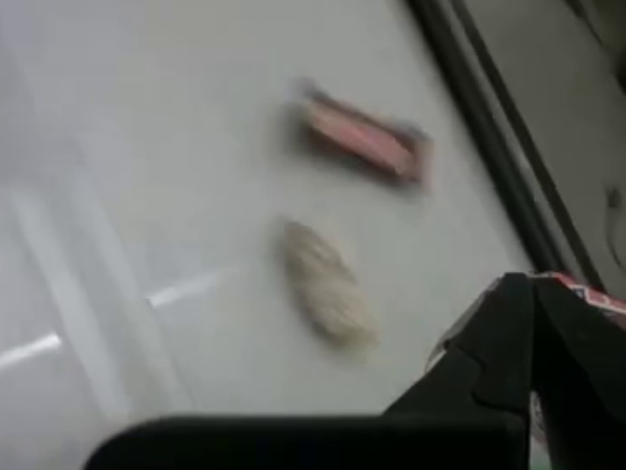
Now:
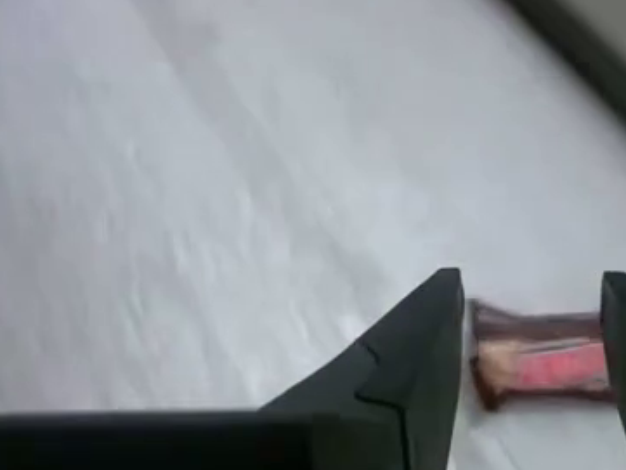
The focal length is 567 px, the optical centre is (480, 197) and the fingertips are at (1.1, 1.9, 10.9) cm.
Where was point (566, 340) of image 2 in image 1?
[362, 122]
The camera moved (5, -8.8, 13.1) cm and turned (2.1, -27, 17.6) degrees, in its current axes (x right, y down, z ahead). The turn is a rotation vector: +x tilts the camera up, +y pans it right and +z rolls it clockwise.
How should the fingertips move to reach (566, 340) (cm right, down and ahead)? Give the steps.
Same point in image 1: (362, 122)
Lens distortion: small
With the camera's turn undone = (362, 122) rotated by (-2.1, 27, -17.6) degrees = (616, 140)
Shift in y = 140 - 340 = -200 px
Pixels from centre = 140 - 197 = -57 px
Depth = (focal length * move down - pixels from centre * move ahead) / shift = (567 * (-8.8) - (-57) * 13.1) / (-200) = (-4989.6 - (-746.7)) / (-200) = -4242.9 / (-200) = 21.2 cm
Right of the camera = (x - centre x) * depth / focal length = (566 - 480) * 21.2 / 567 = 3.2 cm
Down from the camera = (y - centre y) * depth / focal length = (340 - 197) * 21.2 / 567 = 5.3 cm
Offset = (right, down, depth) - fingertips = (3.2, 5.3, 21.2) - (1.1, 1.9, 10.9) = (2.1, 3.4, 10.3) cm
Between the fingers? no
